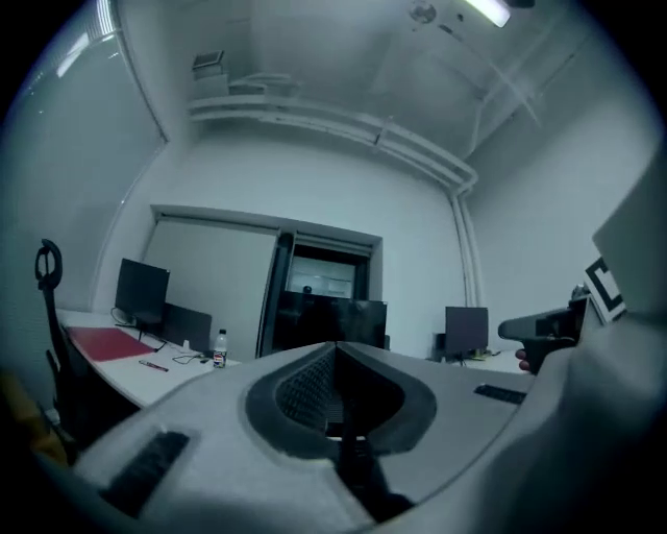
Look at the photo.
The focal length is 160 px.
please estimate depth for point <423, 177>
(1) 254 cm
(2) 177 cm
Answer: (2) 177 cm
Check whether point <281, 126> lies at a greater depth than point <267, 264>.
(1) Yes
(2) No
Answer: (1) Yes
Point <392, 256> or point <426, 208>: which one is farther away from the camera?
(1) point <392, 256>
(2) point <426, 208>
Answer: (2) point <426, 208>
